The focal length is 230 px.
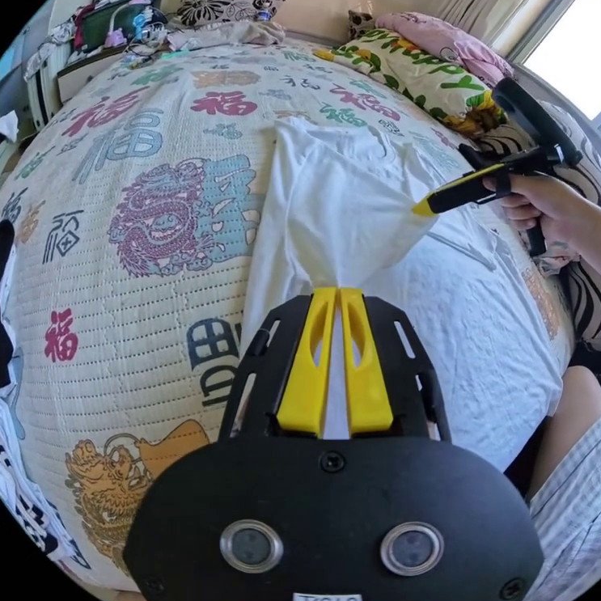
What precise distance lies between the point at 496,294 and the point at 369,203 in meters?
0.273

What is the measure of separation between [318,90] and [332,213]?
1.686 feet

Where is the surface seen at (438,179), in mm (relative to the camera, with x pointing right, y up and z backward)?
(302, 270, -399)

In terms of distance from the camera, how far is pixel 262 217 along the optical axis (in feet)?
0.831

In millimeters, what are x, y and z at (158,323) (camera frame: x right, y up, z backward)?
(-133, -23, -193)

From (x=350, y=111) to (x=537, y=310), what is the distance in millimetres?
661

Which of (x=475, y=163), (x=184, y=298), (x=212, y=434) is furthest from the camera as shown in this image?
(x=475, y=163)

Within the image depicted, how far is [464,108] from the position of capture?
569 mm

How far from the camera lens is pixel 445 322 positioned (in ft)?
0.828

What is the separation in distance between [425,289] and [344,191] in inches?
7.10

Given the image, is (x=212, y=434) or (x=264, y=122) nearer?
(x=212, y=434)

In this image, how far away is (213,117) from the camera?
1.074 feet

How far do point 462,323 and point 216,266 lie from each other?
31.3 cm

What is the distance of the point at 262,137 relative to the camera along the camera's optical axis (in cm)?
32.5

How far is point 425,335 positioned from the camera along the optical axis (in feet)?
0.787

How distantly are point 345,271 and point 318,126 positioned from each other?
33.4cm

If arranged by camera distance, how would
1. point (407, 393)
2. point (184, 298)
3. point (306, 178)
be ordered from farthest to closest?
point (306, 178) > point (184, 298) > point (407, 393)

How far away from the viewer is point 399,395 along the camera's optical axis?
0.215 feet

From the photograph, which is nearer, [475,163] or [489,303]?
[489,303]

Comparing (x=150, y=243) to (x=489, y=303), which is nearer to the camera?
(x=150, y=243)

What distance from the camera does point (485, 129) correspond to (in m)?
0.707

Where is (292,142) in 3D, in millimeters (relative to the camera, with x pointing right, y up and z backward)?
(-23, 261, -325)

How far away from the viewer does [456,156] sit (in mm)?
528
